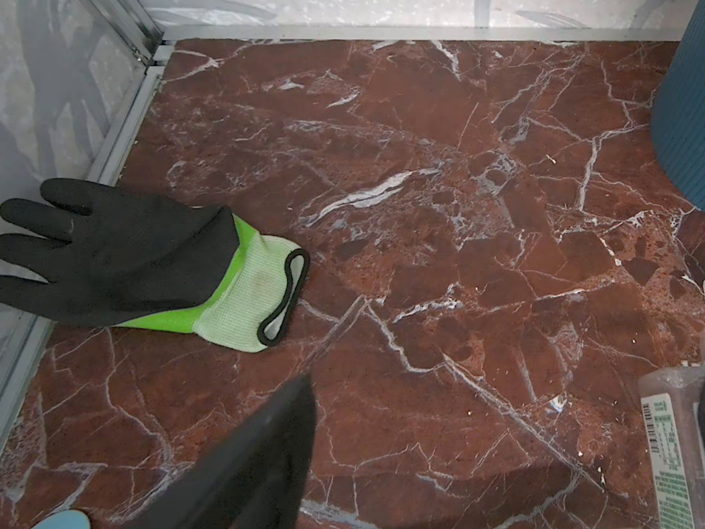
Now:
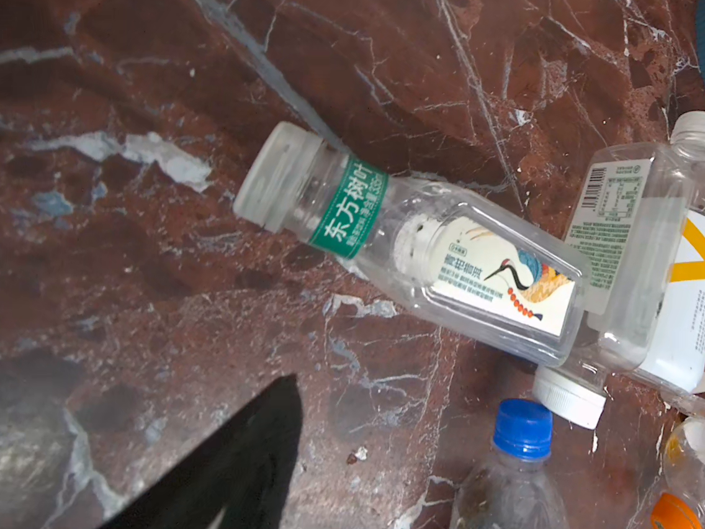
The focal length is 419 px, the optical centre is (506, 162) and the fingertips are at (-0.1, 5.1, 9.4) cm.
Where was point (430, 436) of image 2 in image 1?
out of view
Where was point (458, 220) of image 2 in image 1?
out of view
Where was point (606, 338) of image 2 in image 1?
out of view
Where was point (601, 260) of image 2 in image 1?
[683, 521]
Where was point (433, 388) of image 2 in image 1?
out of view
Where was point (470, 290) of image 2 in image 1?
out of view
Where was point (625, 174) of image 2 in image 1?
[661, 412]
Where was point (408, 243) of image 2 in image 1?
out of view
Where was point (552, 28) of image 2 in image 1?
[544, 305]
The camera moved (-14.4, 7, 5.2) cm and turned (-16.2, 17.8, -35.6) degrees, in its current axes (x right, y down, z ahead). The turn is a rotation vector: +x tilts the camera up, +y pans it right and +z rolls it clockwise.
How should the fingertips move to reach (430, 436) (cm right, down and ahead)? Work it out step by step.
Match in image 1: out of view, so can't triangulate
Depth by eye ~ 22.8 cm
Right of the camera ~ -4.2 cm
Down from the camera ~ 13.9 cm
From the fingertips = (right, down, depth) - fingertips = (-4.2, 13.9, 22.8) - (-0.1, 5.1, 9.4) = (-4.1, 8.8, 13.4) cm
Would the fingertips close on that exact spot? no
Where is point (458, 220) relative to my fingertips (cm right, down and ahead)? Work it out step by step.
Match in image 1: out of view, so can't triangulate
Depth by eye ~ 18.2 cm
Right of the camera ~ -2.1 cm
Down from the camera ~ 2.3 cm
From the fingertips = (right, down, depth) - fingertips = (-2.1, 2.3, 18.2) - (-0.1, 5.1, 9.4) = (-2.0, -2.8, 8.8) cm
Would the fingertips close on that exact spot? no
